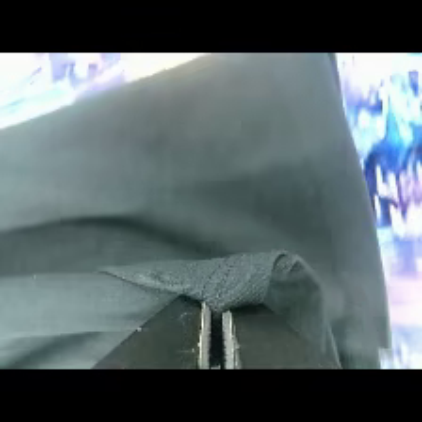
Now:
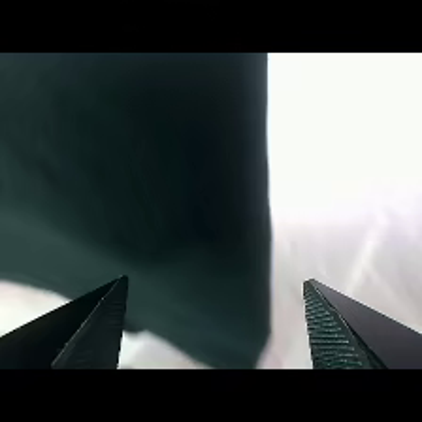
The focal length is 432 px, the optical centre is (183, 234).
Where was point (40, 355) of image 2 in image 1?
on the gripper
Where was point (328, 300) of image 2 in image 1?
on the gripper
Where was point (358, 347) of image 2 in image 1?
on the gripper
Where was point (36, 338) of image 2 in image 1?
on the gripper
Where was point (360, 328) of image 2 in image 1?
on the gripper
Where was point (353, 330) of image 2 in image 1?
on the gripper
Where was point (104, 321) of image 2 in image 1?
on the gripper
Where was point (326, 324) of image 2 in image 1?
on the gripper
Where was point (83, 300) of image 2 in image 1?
on the gripper
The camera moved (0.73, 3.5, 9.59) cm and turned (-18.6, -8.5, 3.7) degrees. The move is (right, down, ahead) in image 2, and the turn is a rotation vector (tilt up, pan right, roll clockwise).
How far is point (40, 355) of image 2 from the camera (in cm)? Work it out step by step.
In image 1: it moves with the camera, so can't triangulate
Estimated depth ~ 10.8 cm
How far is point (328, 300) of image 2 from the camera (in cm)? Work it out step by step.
In image 1: it moves with the camera, so can't triangulate
Estimated depth ~ 14.3 cm
